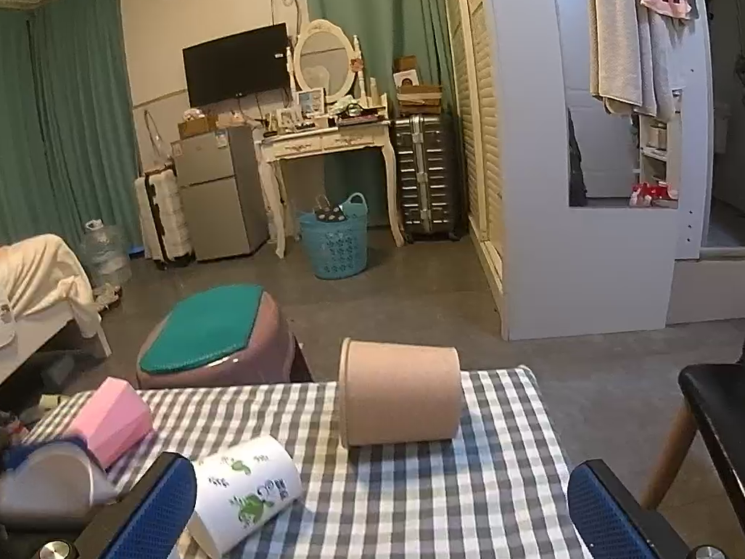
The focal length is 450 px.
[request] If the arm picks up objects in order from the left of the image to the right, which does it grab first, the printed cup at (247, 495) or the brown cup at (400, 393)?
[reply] the printed cup
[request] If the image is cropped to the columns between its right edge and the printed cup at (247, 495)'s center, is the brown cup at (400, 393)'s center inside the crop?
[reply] yes
